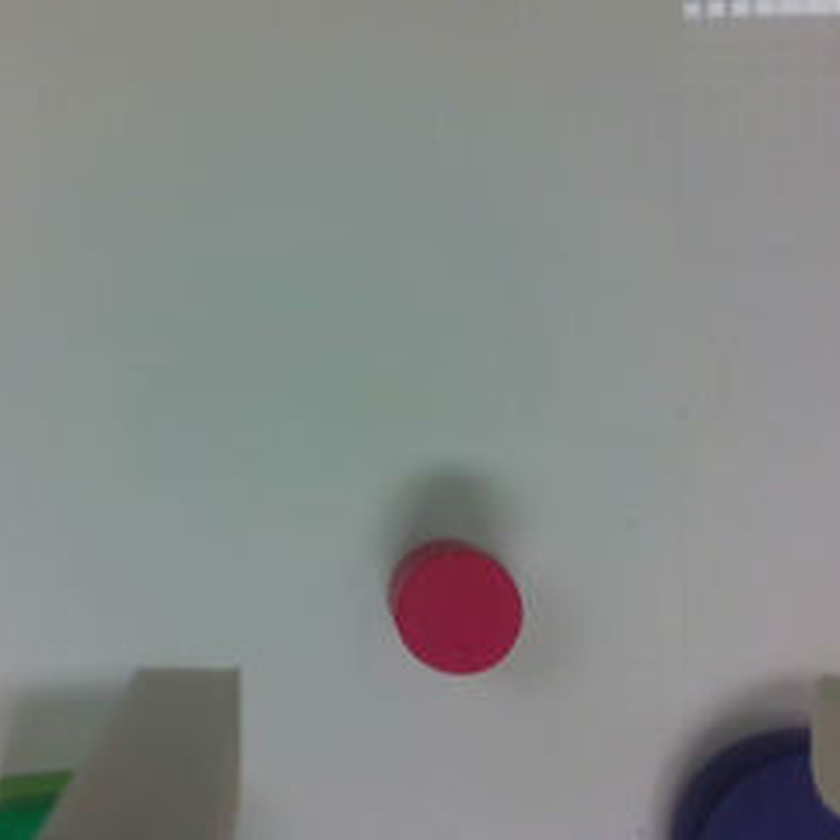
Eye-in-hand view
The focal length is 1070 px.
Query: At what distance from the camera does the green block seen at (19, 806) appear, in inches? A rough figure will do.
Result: 12 in.
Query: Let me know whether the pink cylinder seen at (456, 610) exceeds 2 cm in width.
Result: Yes.
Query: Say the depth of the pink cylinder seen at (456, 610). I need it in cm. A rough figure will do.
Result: 30 cm.
